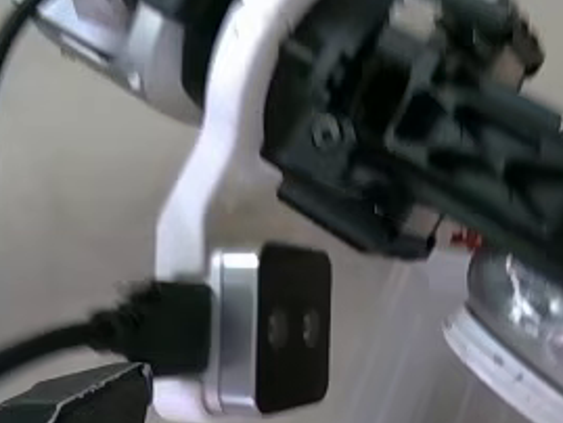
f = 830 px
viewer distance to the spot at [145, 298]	0.171 m
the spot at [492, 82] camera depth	0.157 m
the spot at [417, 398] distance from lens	0.267 m
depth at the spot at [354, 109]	0.167 m
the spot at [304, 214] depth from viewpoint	0.191 m
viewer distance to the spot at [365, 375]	0.277 m
